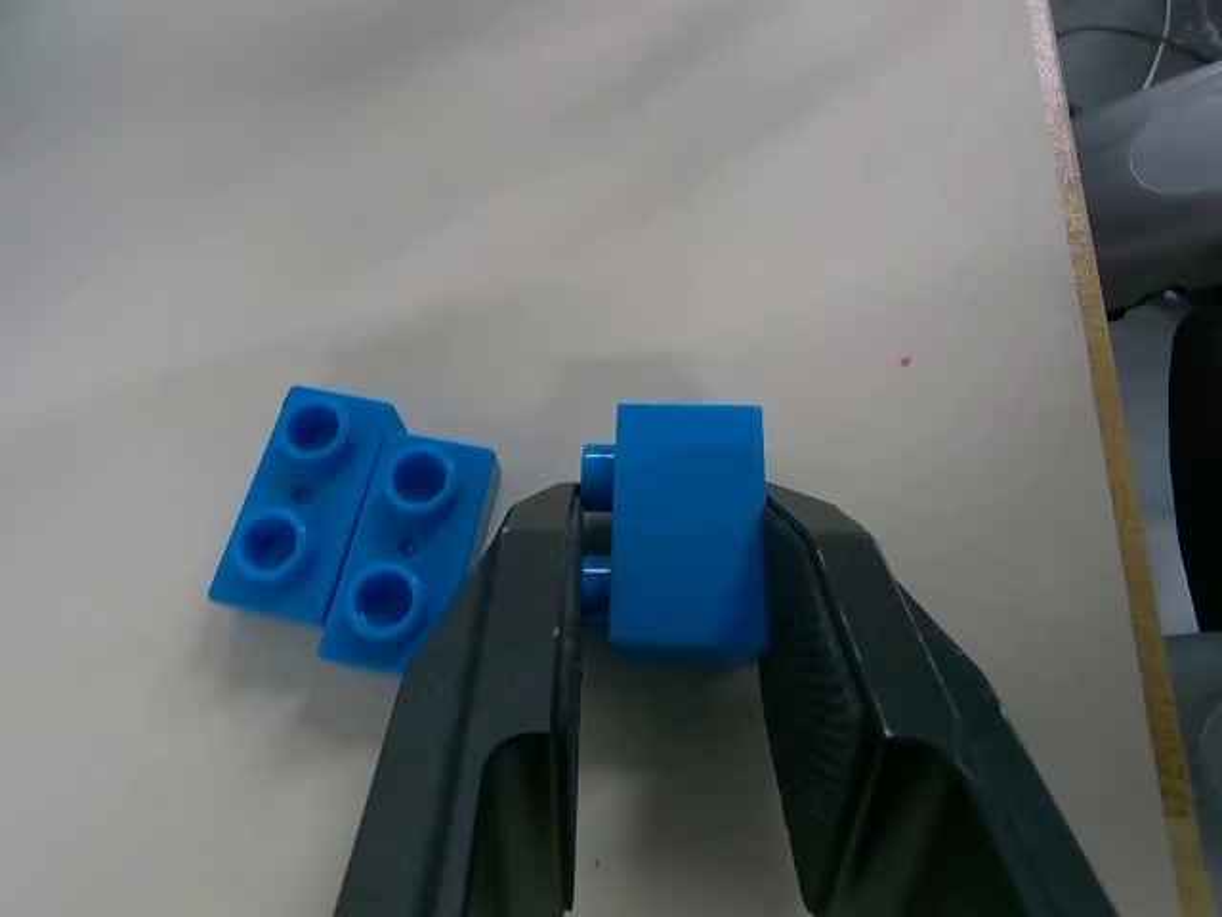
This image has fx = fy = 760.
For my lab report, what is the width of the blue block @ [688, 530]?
1.8 cm
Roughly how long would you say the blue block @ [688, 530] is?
3.0 cm
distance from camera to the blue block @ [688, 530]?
8.8 cm
